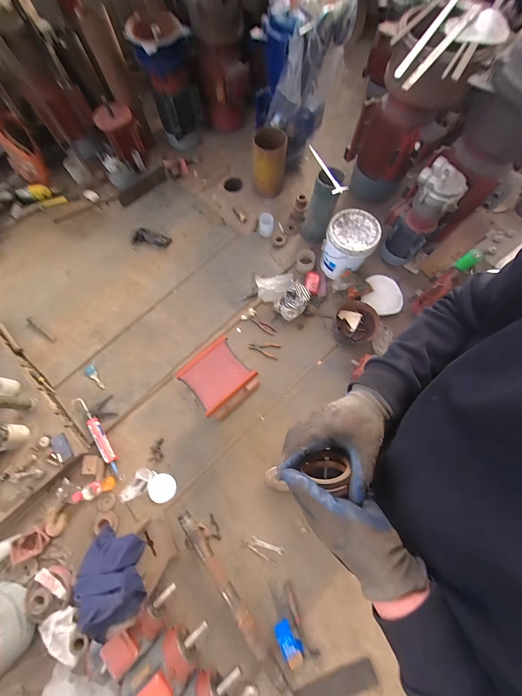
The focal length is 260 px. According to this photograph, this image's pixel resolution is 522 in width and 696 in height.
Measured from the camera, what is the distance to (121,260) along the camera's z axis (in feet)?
5.470

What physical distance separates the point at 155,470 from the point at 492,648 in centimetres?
138.4

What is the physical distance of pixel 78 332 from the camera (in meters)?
1.549

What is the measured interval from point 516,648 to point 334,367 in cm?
133.9

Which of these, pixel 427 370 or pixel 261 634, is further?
pixel 261 634

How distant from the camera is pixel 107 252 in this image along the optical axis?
1.684 metres

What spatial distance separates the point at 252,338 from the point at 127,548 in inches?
42.05

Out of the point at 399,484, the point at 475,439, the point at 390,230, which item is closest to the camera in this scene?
the point at 475,439

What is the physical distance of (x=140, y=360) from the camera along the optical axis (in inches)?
57.60

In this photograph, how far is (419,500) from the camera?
0.304m

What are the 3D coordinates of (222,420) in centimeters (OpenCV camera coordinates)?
(-21.3, 40.0, 140.7)

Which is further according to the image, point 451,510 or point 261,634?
point 261,634

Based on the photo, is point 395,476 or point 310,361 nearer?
point 395,476

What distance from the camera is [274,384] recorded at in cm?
144.4

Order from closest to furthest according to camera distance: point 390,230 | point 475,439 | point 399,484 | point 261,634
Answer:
point 475,439
point 399,484
point 261,634
point 390,230

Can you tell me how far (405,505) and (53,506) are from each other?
64.93 inches

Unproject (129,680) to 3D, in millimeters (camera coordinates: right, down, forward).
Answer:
(-503, 1278, 985)

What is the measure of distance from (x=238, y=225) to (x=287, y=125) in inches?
26.44

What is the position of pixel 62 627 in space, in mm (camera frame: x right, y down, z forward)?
(-842, 1187, 1087)

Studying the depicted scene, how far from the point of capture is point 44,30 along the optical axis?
4.671 feet

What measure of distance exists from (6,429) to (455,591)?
1725 millimetres

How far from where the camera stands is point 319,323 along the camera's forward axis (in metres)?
1.566

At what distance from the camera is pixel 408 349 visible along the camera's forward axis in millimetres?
394
